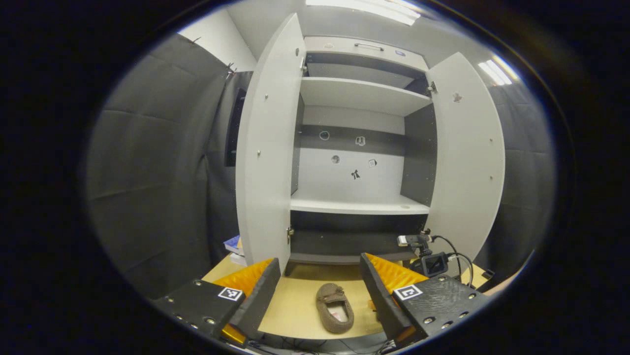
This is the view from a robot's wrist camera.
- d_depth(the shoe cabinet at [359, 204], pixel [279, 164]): 16.5 cm
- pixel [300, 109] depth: 55.6 cm
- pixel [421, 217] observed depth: 44.3 cm
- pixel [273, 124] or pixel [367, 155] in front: pixel [273, 124]
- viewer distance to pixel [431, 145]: 42.6 cm
